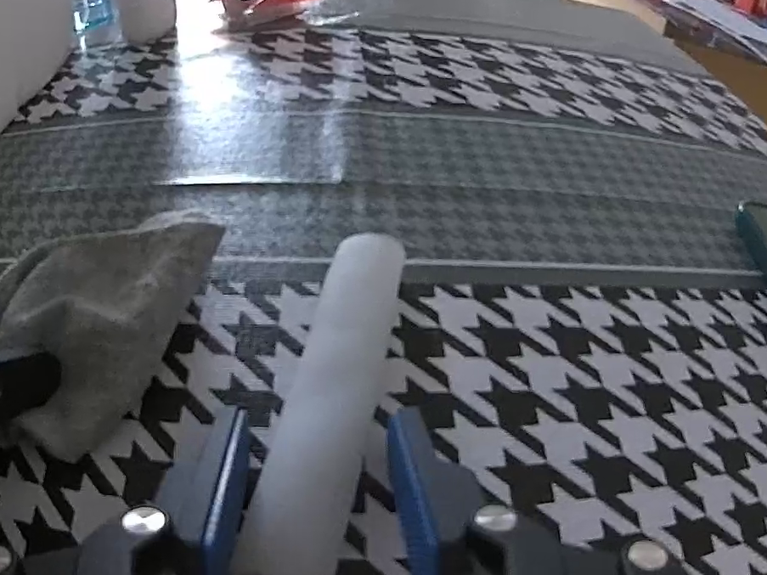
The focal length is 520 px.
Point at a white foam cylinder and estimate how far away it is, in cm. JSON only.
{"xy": [290, 540], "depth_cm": 10.3}
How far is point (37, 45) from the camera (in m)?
0.268
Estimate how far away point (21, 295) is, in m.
0.137
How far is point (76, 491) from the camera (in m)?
0.118
